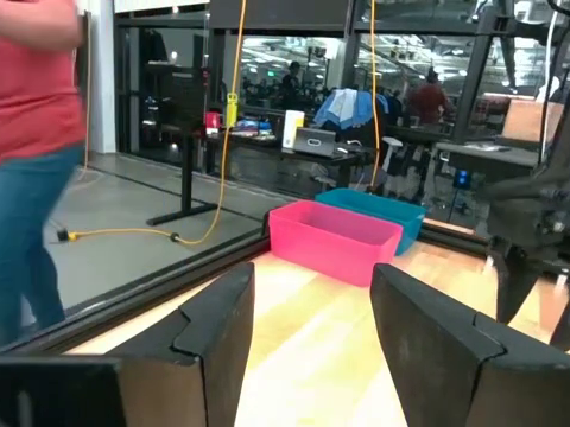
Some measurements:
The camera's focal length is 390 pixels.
distance camera pixel 84,252
Tell me briefly.
Answer: Close to 2.23 meters.
is pixel 119,220 nearer to camera compared to pixel 308,237
Answer: no
Is it the case that pixel 400,307 is closer to the camera than pixel 92,192?
Answer: yes
Looking at this photo, what's the depth of pixel 411,176? Answer in a sentence.
Answer: It's about 3.42 meters away.
Range to pixel 514,27? Answer in a sentence.
Answer: It's about 1.11 meters away.
Quick check: how far is pixel 308,237 from pixel 514,27? Answer in a sentence.
Answer: They're about 1.01 meters apart.
